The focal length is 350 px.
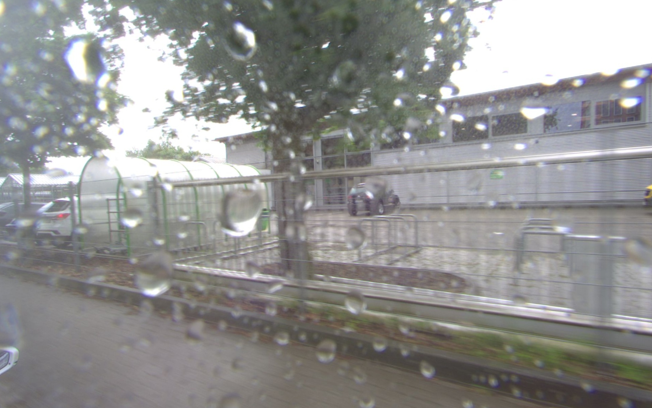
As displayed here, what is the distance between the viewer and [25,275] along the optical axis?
6.81 metres

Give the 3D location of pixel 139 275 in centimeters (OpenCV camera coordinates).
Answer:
(-300, 112, 561)

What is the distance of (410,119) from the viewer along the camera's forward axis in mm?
3484

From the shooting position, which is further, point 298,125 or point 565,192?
point 298,125

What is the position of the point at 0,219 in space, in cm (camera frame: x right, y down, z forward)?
(-740, 34, 797)

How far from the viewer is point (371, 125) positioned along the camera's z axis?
485 cm

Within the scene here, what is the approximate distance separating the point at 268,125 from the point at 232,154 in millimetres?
30155

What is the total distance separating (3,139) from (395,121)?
11384mm

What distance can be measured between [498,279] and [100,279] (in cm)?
639

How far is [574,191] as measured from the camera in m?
2.37

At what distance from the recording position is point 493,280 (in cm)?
554

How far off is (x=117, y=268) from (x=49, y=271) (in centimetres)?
148

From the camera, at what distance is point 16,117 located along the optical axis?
27.4 ft

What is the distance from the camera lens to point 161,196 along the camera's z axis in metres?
5.13

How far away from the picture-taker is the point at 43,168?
9336 millimetres

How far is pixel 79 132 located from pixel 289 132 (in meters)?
7.47

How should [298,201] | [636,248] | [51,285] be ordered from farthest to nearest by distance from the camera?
[51,285] > [298,201] > [636,248]

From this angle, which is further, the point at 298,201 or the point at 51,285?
the point at 51,285

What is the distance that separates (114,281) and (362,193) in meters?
4.51

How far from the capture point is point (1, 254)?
8.60m

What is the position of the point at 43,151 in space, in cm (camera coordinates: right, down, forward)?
(-744, -132, 925)

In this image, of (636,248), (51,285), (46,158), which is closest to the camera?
(636,248)

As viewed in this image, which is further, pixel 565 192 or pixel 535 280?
pixel 535 280
